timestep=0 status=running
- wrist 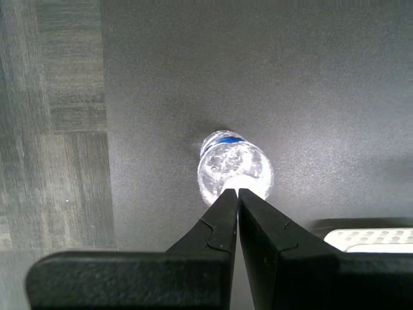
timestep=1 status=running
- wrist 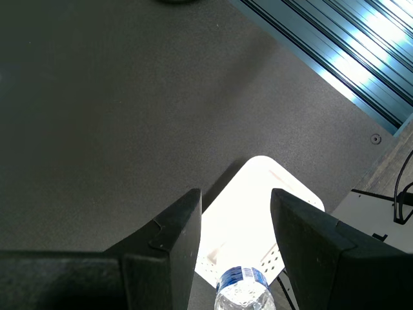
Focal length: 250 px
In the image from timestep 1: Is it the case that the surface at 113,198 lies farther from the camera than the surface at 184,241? Yes
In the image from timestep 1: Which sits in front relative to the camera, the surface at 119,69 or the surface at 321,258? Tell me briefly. The surface at 321,258 is nearer the lens.
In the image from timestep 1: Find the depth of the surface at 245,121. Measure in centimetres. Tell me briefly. Estimated at 41.0 cm.
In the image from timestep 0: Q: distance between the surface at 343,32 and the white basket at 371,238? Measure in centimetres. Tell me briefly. Around 29.8 cm, point to point.
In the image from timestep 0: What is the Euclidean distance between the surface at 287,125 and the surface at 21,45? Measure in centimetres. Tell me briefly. It comes to 139.1 cm.
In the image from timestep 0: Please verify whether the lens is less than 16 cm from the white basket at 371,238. No
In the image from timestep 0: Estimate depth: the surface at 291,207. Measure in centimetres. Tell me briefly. Somewhere near 38.1 cm.
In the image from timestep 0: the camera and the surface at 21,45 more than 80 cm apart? Yes
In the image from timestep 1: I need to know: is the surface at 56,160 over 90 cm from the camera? No
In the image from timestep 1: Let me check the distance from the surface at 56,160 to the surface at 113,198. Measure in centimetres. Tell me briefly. Around 11.4 cm, point to point.
